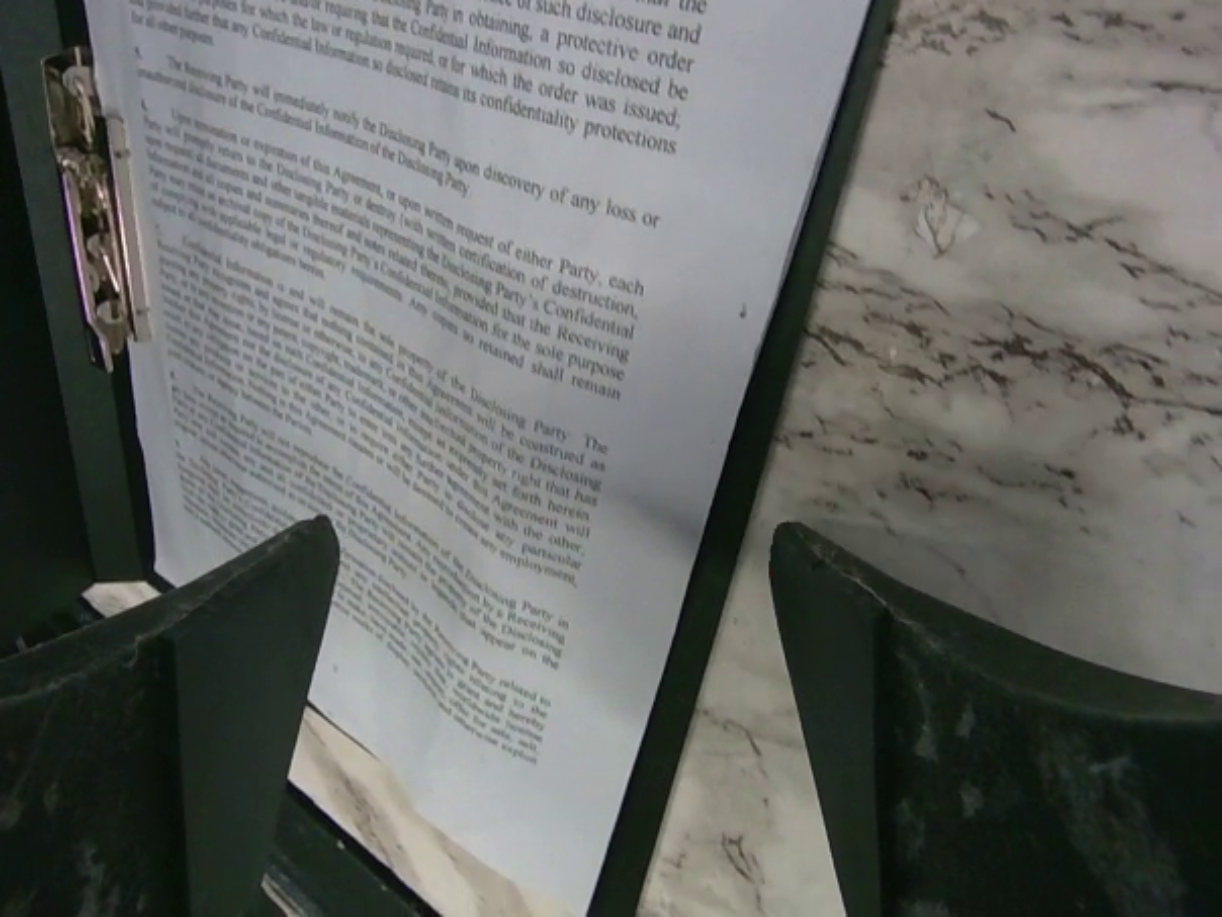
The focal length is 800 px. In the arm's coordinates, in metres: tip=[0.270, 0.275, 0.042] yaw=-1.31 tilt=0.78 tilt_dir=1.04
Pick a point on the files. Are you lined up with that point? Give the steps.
Files: pixel (452, 351)
Going straight down, the gripper lands at: (621, 495)
Error right in the picture ≈ -0.045 m
Error up in the picture ≈ 0.026 m
Picture right, in the arm's axes = (cos(yaw), sin(yaw)) = (cos(-1.31), sin(-1.31)) = (0.258, -0.966)
Picture up, in the arm's axes = (-sin(yaw), cos(yaw)) = (0.966, 0.258)
Move = error right · picture right + error up · picture up = -0.045 · (0.258, -0.966) + 0.026 · (0.966, 0.258) = (0.014, 0.050) m
Target = tip + move = (0.270, 0.275) + (0.014, 0.050) = (0.284, 0.325) m
Length of the move = √(0.014² + 0.050²) = 0.052 m
Lined up (within 0.02 m)? 0.052 ≥ 0.02, so no
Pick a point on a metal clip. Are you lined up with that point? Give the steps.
Metal clip: pixel (90, 207)
Going straight down, the gripper lands at: (621, 495)
Error right in the picture ≈ -0.189 m
Error up in the picture ≈ 0.056 m
Picture right, in the arm's axes = (cos(yaw), sin(yaw)) = (cos(-1.31), sin(-1.31)) = (0.258, -0.966)
Picture up, in the arm's axes = (-sin(yaw), cos(yaw)) = (0.966, 0.258)
Move = error right · picture right + error up · picture up = -0.189 · (0.258, -0.966) + 0.056 · (0.966, 0.258) = (0.005, 0.197) m
Target = tip + move = (0.270, 0.275) + (0.005, 0.197) = (0.275, 0.472) m
Length of the move = √(0.005² + 0.197²) = 0.197 m
Lined up (within 0.02 m)? 0.197 ≥ 0.02, so no
